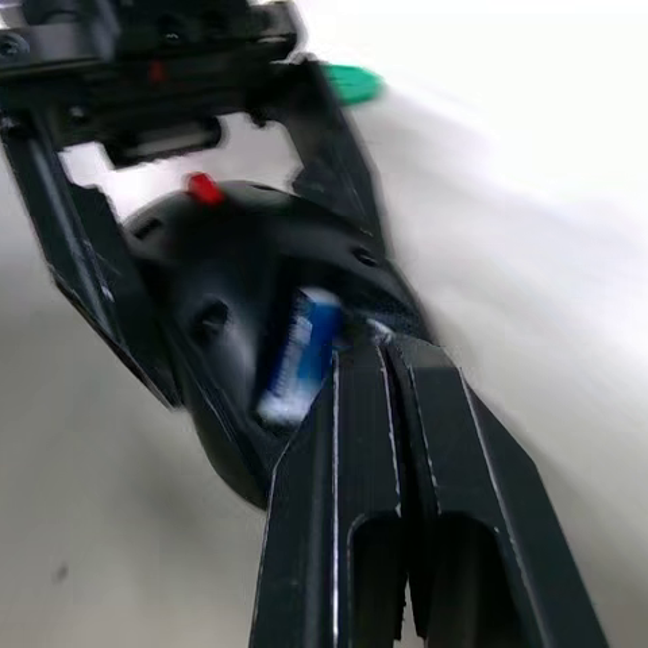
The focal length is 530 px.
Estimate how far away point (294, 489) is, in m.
0.062
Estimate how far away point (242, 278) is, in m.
0.119
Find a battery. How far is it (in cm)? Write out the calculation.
Position in the image: (303, 363)
Opposite edges: (280, 424), (326, 291)
Span in the image = √((326 - 280)² + (424 - 291)²) = 141 px
Actual span ≈ 3.2 cm
Depth = focal length × actual span / span in the image = 530 × 3.2 / 141 = 12.0 cm
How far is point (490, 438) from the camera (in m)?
0.067
